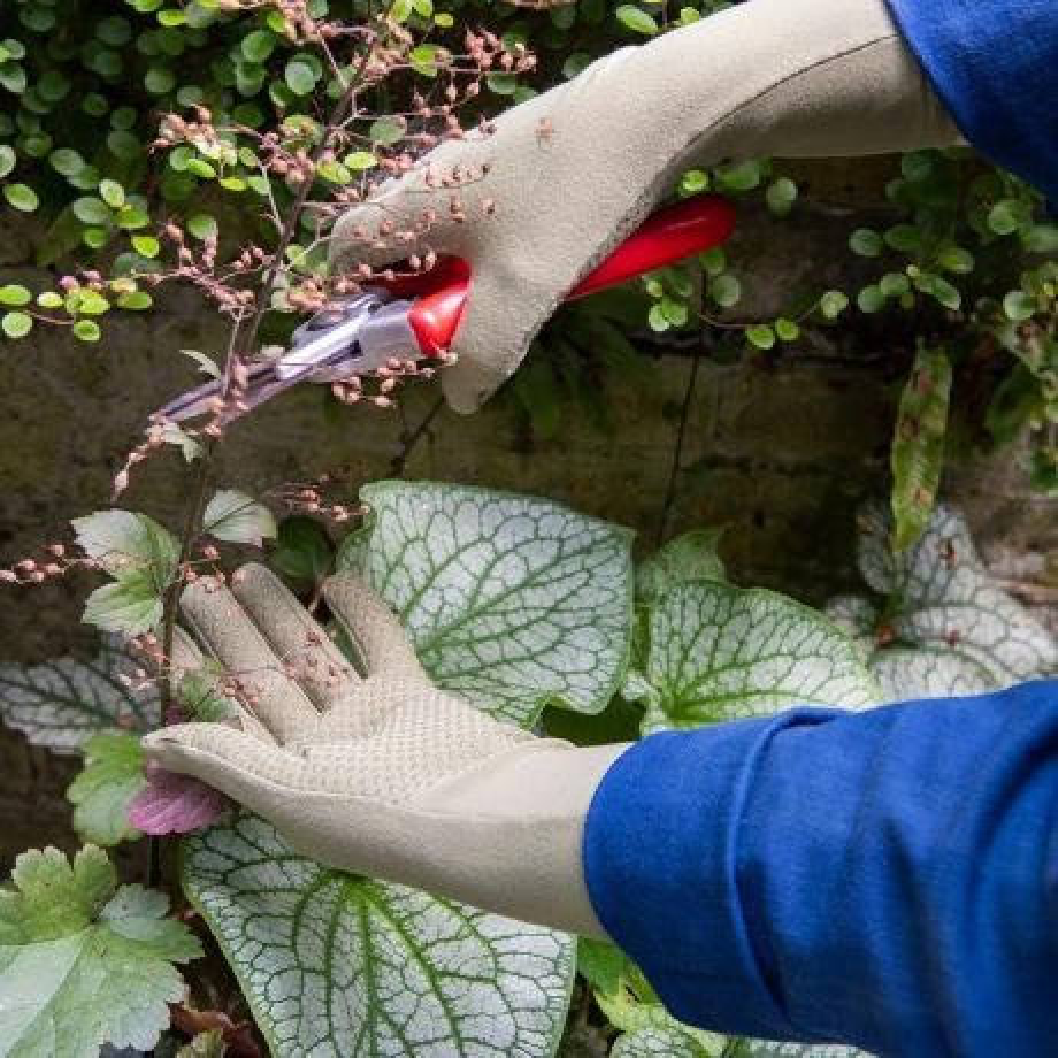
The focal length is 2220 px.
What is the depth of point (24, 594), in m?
1.041
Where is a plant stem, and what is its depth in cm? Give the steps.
Position in the image: (238, 350)
Edge pixels: (148, 882), (376, 40)
Size in the image = √((376 − 148)² + (882 − 40)²) = 872 px
Physical size ≈ 33.1 cm
Distance = focal length × physical size / size in the image = 2220 × 33.1 / 872 = 84.3 cm
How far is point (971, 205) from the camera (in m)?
0.900
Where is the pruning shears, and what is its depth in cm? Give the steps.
Position in the image: (438, 311)
Edge pixels: (157, 412), (732, 215)
Size in the image = √((732 − 157)² + (412 − 215)²) = 608 px
Physical size ≈ 20.5 cm
Distance = focal length × physical size / size in the image = 2220 × 20.5 / 608 = 74.9 cm
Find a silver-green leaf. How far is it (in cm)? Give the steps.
Position in the image: (502, 594)
Edge pixels: (362, 497), (624, 665)
Size in the image = √((624 − 362)² + (665 − 497)²) = 311 px
Physical size ≈ 12.1 cm
Distance = focal length × physical size / size in the image = 2220 × 12.1 / 311 = 86.4 cm
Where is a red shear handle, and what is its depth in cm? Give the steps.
Position in the image: (615, 270)
Edge pixels: (408, 320), (732, 217)
Size in the image = √((732 − 408)² + (320 − 217)²) = 340 px
Physical size ≈ 12.0 cm
Distance = focal length × physical size / size in the image = 2220 × 12.0 / 340 = 78.4 cm
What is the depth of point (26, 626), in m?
1.049
